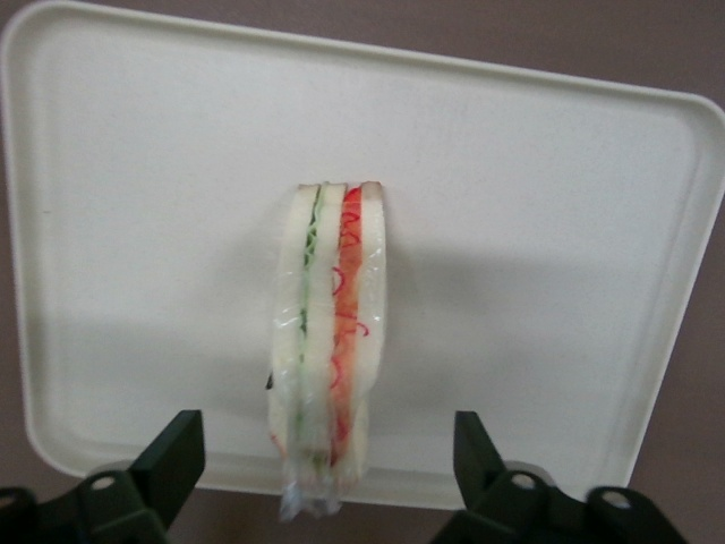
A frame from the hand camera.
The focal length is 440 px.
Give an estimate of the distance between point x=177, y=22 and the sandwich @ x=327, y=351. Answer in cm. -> 17.6cm
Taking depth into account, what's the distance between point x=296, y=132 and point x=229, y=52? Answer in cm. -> 5.0cm
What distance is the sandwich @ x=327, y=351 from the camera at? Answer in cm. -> 18.4cm
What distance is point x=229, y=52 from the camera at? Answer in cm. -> 22.1cm
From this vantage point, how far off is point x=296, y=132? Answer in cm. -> 23.2cm
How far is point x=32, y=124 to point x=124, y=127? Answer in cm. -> 4.7cm
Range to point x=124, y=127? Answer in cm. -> 23.0cm
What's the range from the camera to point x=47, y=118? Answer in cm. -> 22.8cm
